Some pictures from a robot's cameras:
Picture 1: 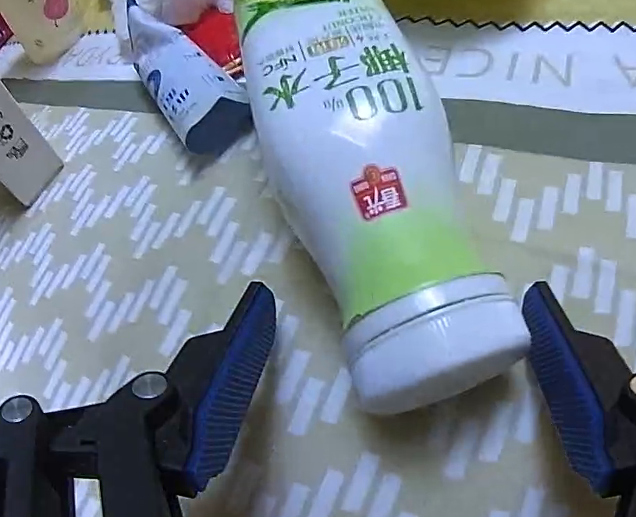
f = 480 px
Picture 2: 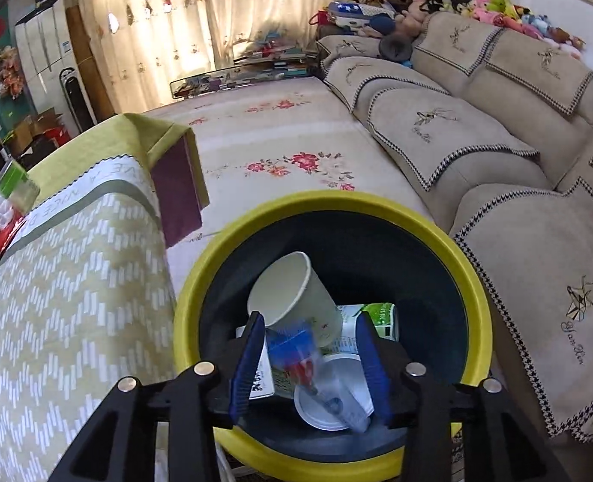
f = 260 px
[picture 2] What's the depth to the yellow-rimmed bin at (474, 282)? 6.6 inches
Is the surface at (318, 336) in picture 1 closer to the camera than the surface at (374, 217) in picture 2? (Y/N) Y
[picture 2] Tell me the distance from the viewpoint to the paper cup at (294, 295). 8.6 inches
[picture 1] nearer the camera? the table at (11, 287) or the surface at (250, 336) the surface at (250, 336)
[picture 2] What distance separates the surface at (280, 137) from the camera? 49.3 inches
